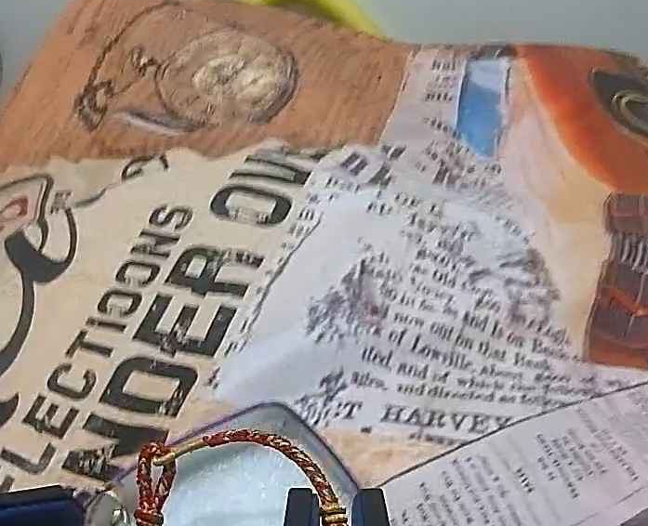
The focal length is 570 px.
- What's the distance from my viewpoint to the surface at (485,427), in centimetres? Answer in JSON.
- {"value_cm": 19.5}
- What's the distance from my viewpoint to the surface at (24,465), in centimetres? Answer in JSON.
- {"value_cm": 19.5}
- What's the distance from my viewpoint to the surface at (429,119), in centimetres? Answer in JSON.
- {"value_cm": 53.4}
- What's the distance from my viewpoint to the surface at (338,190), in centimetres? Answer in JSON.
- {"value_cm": 29.8}
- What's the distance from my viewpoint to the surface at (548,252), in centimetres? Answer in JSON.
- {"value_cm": 28.8}
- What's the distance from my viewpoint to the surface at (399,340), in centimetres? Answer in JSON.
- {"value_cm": 23.2}
